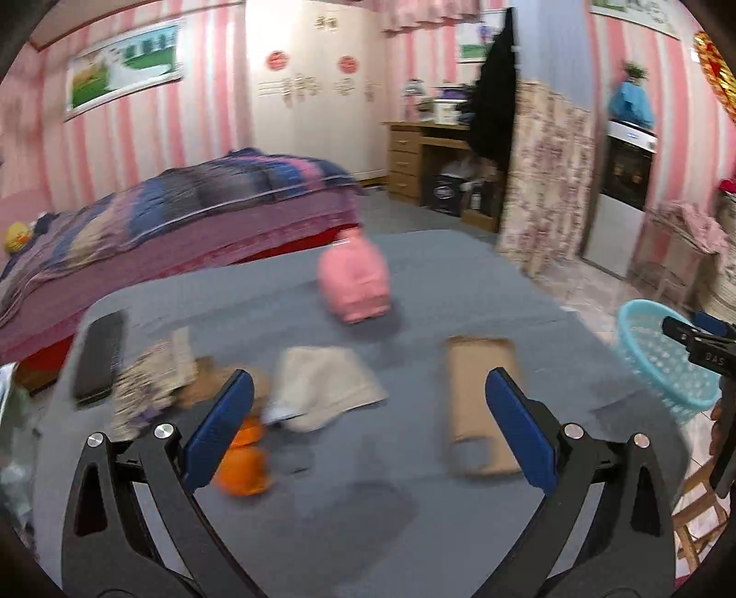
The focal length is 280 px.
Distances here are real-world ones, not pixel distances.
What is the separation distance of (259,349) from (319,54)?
287.4 cm

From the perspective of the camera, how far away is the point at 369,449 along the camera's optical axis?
0.19 meters

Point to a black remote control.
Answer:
[99,361]

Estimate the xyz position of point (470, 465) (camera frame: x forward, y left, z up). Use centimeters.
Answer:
(17.6, -7.7, -13.0)

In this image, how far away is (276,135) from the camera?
7.058 ft

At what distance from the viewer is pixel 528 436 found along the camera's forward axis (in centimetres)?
6.9

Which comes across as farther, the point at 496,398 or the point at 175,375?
the point at 175,375

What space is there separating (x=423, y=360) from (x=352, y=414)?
89 millimetres

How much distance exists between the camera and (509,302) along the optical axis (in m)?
0.34

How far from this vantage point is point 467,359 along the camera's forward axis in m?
0.26

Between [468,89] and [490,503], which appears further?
[468,89]

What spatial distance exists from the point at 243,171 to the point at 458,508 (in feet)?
4.26

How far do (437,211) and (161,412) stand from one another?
7.703 ft

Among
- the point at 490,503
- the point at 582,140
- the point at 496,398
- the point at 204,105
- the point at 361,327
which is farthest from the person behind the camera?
the point at 204,105

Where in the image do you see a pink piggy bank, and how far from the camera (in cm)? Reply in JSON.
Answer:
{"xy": [357, 288], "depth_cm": 28.9}

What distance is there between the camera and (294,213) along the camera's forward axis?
114.5 centimetres

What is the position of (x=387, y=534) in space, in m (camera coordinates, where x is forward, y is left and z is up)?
(0.137, -0.013, -0.159)

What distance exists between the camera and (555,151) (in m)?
0.93

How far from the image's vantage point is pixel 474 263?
42.3cm
